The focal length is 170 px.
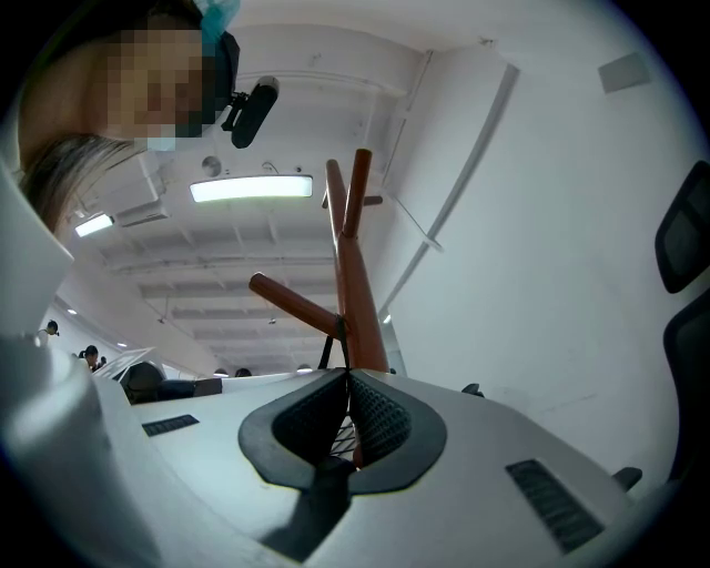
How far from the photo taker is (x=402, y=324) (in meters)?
1.583

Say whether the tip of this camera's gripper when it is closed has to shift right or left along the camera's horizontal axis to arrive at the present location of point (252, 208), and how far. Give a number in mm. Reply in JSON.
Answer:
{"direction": "left", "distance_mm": 1354}

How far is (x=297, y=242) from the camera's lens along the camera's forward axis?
8.332 feet

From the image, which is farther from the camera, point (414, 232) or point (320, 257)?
point (320, 257)

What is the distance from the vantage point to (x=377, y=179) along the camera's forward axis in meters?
1.726

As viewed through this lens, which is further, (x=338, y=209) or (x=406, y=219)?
(x=406, y=219)

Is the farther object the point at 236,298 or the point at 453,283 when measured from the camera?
the point at 236,298

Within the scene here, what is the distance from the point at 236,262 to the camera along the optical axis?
2.418m

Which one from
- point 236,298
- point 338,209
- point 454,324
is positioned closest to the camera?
point 338,209

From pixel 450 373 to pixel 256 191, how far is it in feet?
7.002

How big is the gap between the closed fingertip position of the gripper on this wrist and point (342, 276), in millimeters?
69

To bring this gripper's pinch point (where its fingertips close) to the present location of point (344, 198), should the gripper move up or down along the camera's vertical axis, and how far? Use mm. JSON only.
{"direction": "up", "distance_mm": 167}

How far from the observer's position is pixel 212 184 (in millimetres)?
1118

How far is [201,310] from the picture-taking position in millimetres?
3685

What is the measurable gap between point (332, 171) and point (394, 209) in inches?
58.17

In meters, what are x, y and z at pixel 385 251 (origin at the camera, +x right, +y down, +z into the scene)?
(0.341, -0.357, 1.807)

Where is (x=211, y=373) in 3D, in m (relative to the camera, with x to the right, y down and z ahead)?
(-5.321, 3.335, 4.673)

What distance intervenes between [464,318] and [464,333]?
88 millimetres

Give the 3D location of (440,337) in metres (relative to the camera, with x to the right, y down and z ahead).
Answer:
(0.610, 0.382, 1.078)

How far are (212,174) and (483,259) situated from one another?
210.9 centimetres

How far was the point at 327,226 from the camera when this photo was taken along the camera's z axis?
2.446 meters

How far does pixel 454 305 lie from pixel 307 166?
199.5 centimetres

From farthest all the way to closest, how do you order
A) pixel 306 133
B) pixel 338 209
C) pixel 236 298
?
1. pixel 236 298
2. pixel 306 133
3. pixel 338 209

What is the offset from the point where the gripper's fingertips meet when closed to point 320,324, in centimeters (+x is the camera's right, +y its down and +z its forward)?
(-1.8, -2.4, 1.2)

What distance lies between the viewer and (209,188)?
1.129m

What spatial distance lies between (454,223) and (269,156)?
1.925 m

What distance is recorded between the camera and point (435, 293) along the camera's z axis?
113.9 cm
